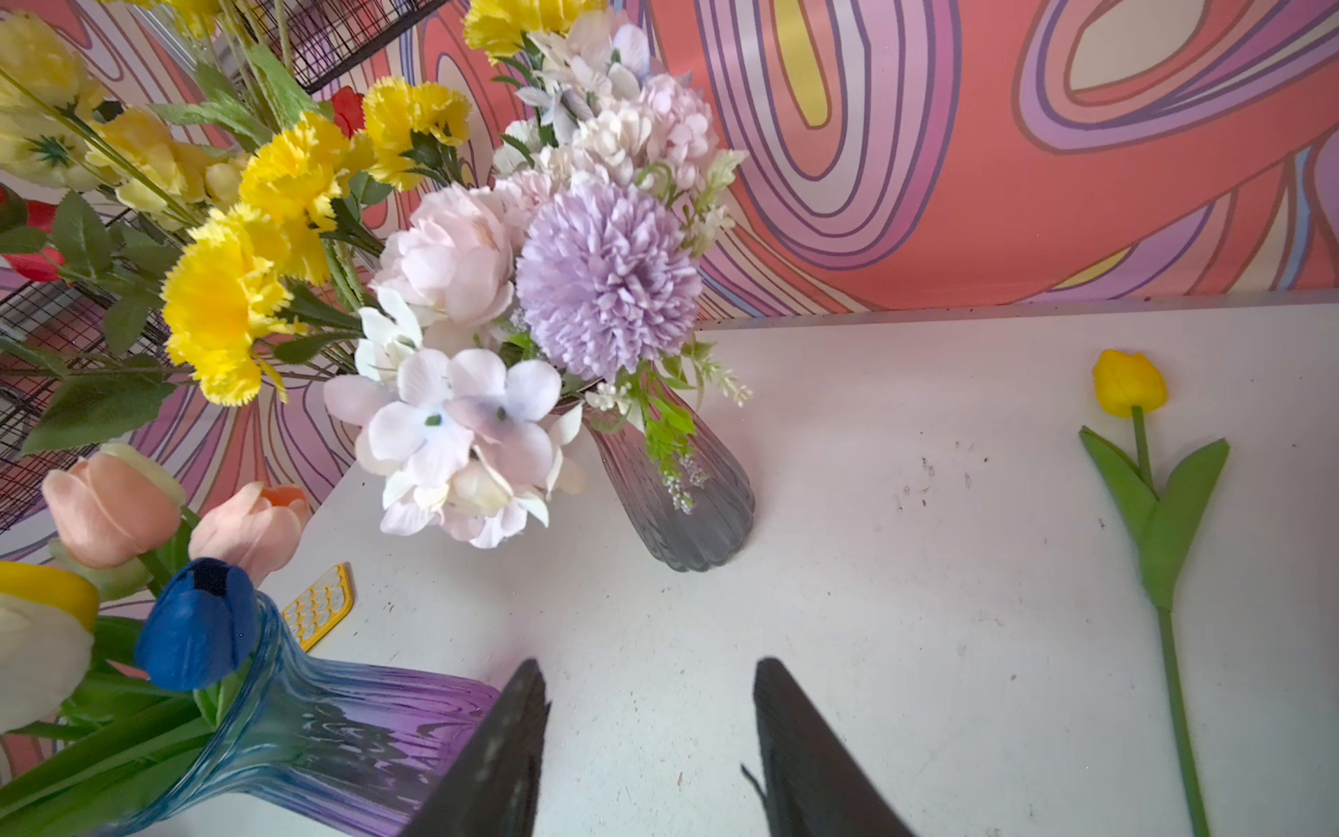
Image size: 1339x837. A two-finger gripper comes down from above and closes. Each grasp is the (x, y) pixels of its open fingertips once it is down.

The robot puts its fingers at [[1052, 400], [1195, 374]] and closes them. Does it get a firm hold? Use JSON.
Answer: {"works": true}

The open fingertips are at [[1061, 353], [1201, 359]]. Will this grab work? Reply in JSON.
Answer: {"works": false, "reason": "slips"}

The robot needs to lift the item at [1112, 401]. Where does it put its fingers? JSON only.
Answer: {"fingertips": [[1067, 412], [1195, 383]]}

